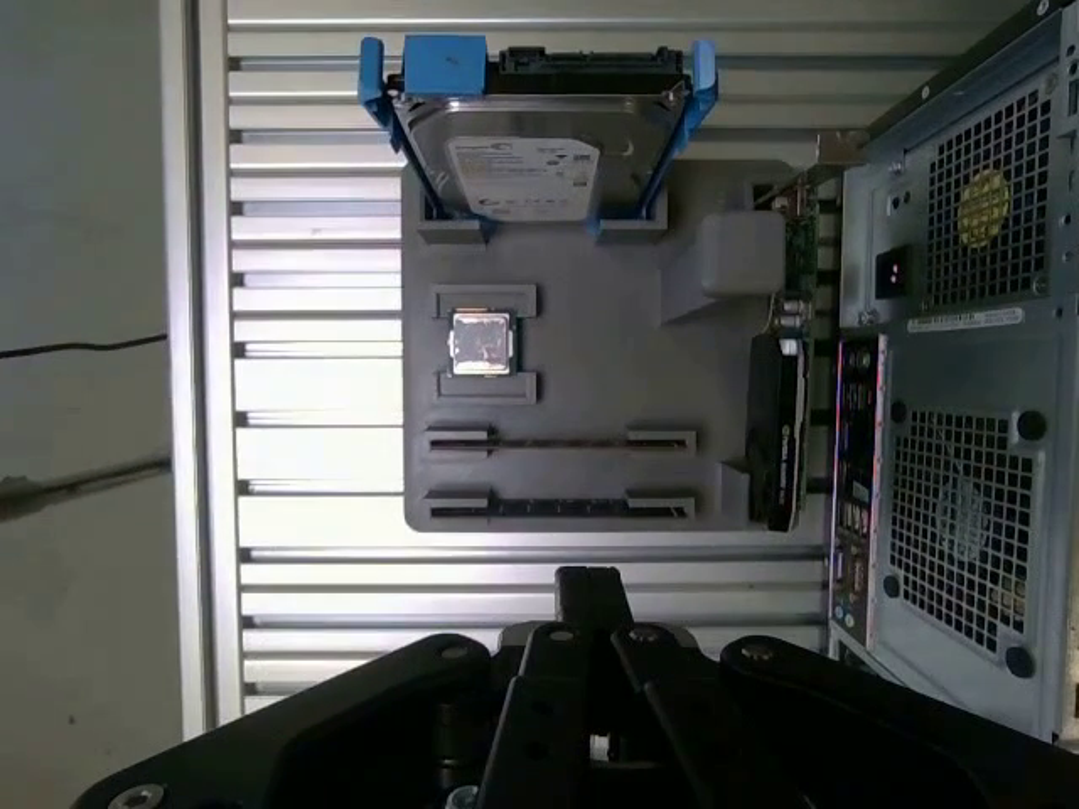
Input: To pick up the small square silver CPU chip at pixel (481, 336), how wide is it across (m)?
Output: 0.033 m
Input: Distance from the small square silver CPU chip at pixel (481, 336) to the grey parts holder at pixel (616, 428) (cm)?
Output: About 8.9 cm apart.
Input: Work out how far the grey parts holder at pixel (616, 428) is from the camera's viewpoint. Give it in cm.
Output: 36.7 cm from the camera.
